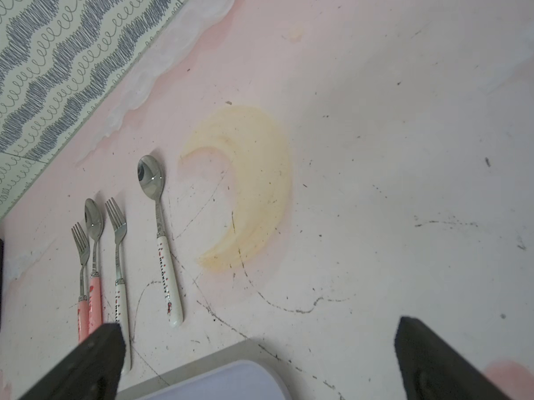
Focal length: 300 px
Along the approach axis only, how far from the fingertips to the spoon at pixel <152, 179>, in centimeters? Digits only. 23.3
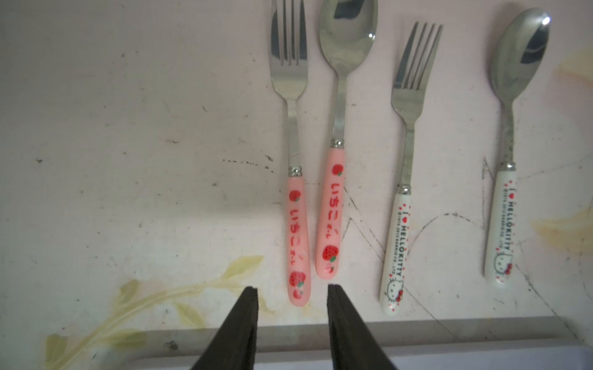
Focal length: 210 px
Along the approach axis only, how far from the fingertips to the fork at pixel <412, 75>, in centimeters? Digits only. 9.3
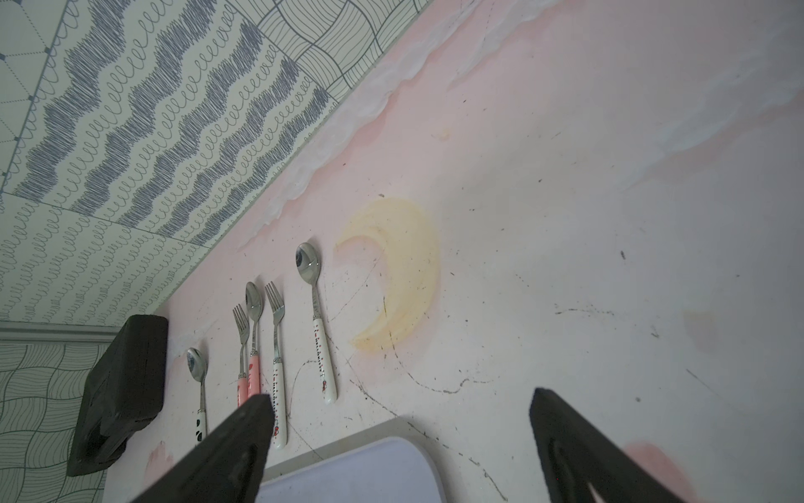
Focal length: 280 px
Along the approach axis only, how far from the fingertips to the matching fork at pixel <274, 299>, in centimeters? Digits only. 25.3
